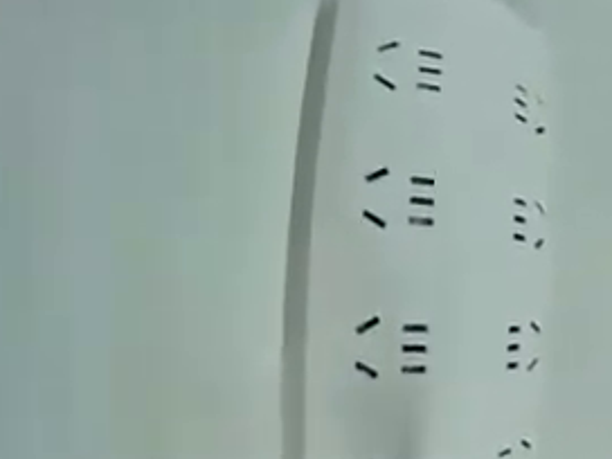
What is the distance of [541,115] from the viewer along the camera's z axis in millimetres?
159

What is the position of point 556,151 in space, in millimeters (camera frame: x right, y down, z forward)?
(110, -39, 192)

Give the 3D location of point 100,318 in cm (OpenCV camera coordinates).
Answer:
(-6.4, 2.4, 13.4)

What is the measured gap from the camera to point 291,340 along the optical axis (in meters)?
0.151

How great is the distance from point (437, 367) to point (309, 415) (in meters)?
0.042

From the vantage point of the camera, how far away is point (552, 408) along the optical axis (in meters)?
0.180

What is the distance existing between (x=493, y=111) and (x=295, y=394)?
0.114 m

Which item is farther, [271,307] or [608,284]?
[608,284]

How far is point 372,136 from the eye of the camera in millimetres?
140

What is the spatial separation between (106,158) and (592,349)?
0.219m

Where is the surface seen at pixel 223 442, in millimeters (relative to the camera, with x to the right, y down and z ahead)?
(-29, 66, 140)

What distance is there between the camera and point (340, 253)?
13.9 cm

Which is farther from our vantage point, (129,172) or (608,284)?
(608,284)

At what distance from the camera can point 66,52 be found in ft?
0.449

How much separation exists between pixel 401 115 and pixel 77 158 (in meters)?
0.101

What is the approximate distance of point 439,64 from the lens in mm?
144

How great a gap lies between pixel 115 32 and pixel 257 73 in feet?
0.172

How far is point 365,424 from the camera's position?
12.8 centimetres

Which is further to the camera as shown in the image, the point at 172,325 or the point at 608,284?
the point at 608,284

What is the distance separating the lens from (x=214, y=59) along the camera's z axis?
0.152 meters

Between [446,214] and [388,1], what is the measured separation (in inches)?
3.03
